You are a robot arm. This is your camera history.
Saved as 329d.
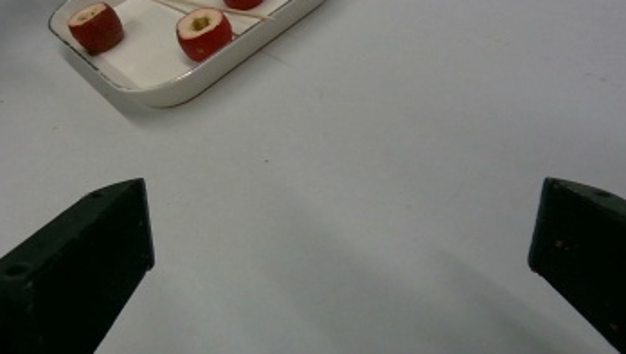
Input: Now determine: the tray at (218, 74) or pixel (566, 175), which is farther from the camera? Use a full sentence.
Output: Seen from the camera, of the tray at (218, 74) and pixel (566, 175) the further one is the tray at (218, 74).
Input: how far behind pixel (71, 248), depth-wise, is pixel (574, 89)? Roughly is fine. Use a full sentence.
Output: How much farther pixel (574, 89) is than pixel (71, 248) from the camera: 98 mm.
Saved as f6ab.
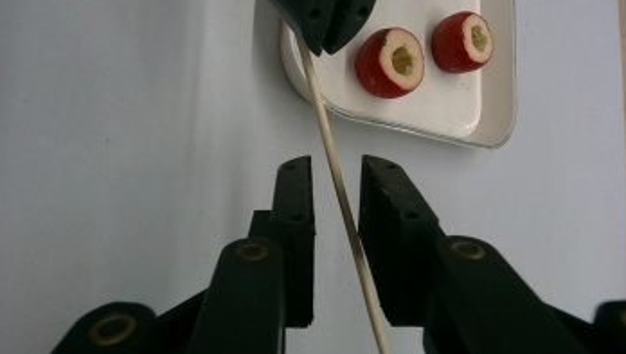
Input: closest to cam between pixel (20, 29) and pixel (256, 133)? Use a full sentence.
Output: Weighing pixel (20, 29) against pixel (256, 133) for camera distance, the nearer is pixel (20, 29).
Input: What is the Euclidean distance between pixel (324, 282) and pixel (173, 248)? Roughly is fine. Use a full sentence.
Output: Pixel (324, 282) and pixel (173, 248) sit about 64 mm from each other.
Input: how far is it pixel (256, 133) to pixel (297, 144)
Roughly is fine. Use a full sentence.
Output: In the real scene, pixel (256, 133) and pixel (297, 144) are separated by 19 mm, point to point.
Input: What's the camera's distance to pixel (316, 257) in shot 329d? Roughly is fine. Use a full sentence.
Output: The estimated depth of pixel (316, 257) in shot 329d from the camera is 136 mm.
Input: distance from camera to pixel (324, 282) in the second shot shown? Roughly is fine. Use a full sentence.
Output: The depth of pixel (324, 282) in the second shot shown is 160 mm.
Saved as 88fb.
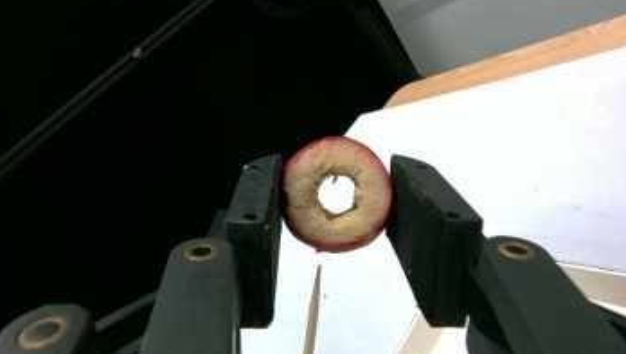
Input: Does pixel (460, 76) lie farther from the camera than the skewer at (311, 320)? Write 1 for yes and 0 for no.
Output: 1
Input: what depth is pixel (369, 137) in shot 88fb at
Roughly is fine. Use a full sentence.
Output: The camera is separated from pixel (369, 137) in shot 88fb by 541 mm.
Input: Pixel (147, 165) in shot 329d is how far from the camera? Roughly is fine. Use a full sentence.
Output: Pixel (147, 165) in shot 329d sits 177 mm from the camera.
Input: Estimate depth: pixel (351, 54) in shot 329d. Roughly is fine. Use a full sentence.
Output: In camera coordinates, pixel (351, 54) in shot 329d has a depth of 198 mm.
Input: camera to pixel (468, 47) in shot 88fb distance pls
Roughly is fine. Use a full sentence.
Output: In camera coordinates, pixel (468, 47) in shot 88fb has a depth of 1514 mm.
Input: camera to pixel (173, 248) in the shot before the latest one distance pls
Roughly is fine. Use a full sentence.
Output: The depth of pixel (173, 248) in the shot before the latest one is 126 mm.
